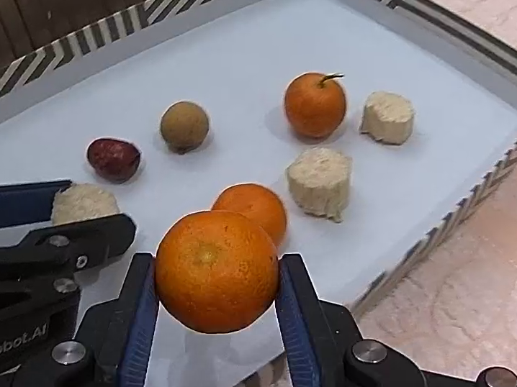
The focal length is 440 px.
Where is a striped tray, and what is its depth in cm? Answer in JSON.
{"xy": [474, 194], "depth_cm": 15.2}
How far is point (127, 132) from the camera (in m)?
0.246
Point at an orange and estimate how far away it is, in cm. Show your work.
Pixel: (217, 271)
Edges: (155, 272), (278, 272)
Size in pixels = 278 − 155 = 123 px
Physical size ≈ 3.2 cm
Depth = focal length × physical size ÷ size in pixels = 440 × 3.2 ÷ 123 = 11.4 cm
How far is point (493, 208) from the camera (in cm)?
18.3
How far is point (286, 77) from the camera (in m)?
0.263
